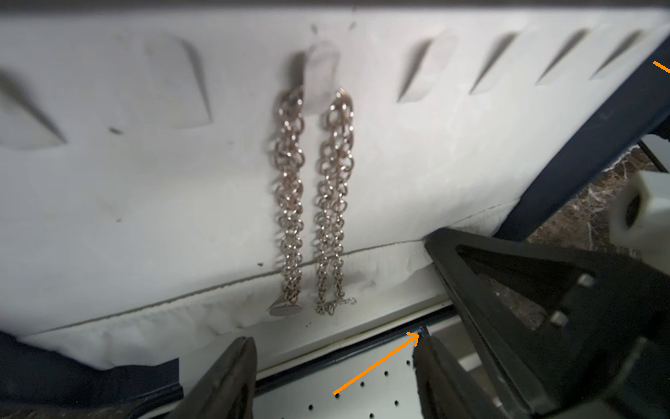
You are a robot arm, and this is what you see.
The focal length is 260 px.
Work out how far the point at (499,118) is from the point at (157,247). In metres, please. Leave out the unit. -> 0.114
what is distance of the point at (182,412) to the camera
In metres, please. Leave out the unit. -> 0.063
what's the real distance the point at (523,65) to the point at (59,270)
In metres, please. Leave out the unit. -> 0.139
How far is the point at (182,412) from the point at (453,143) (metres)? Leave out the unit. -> 0.103
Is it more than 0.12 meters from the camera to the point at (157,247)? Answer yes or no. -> No.
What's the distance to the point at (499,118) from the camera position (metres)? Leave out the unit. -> 0.082
